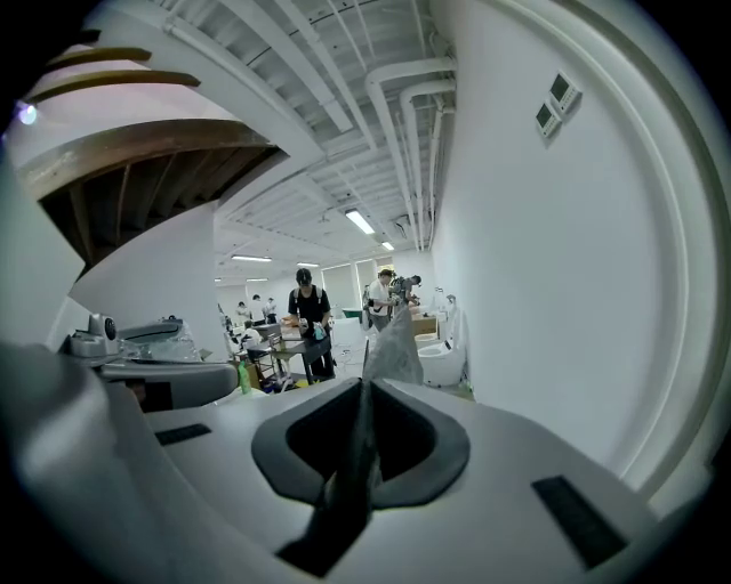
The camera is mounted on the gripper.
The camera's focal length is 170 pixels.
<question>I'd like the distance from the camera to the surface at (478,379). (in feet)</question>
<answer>4.6 ft.</answer>
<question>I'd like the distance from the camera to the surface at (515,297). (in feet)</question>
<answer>2.3 ft.</answer>
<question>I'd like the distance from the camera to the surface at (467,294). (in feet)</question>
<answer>5.6 ft.</answer>
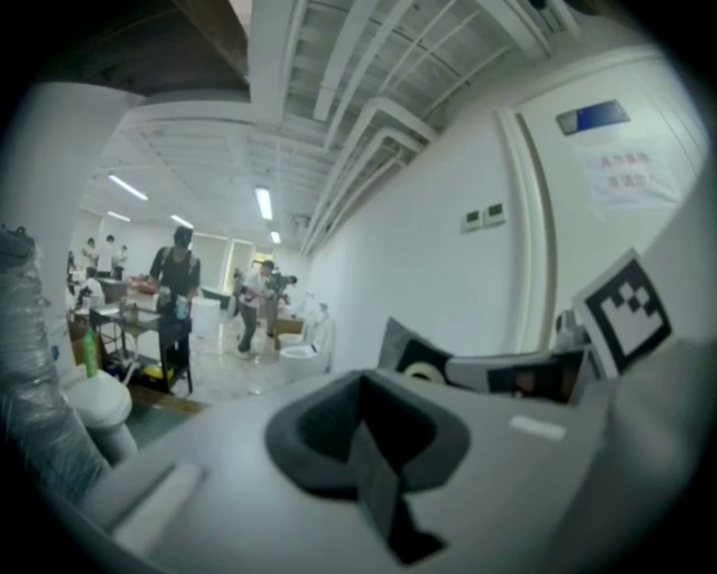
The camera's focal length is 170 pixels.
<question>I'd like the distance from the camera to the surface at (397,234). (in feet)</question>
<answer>4.0 ft.</answer>
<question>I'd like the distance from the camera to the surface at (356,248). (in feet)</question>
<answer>6.5 ft.</answer>
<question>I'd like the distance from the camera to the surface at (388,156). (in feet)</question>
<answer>4.4 ft.</answer>
